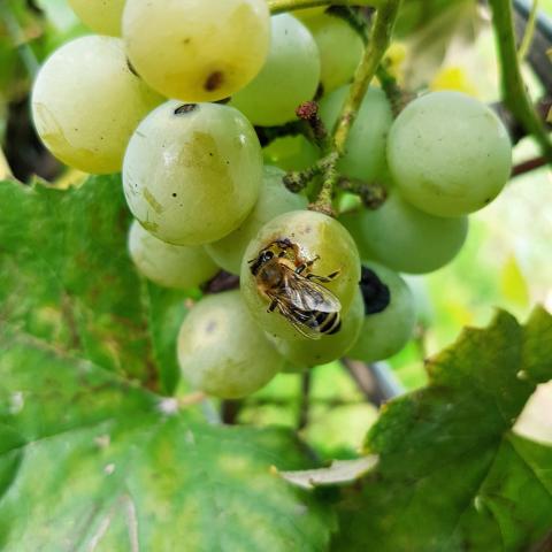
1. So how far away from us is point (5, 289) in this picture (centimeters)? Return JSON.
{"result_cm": 20.3}
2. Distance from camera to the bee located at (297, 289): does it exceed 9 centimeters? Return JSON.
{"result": true}
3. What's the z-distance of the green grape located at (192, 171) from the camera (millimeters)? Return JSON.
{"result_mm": 160}
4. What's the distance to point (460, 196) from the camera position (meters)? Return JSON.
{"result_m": 0.177}
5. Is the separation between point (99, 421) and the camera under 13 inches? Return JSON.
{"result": true}
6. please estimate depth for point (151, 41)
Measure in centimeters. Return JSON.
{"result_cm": 13.9}
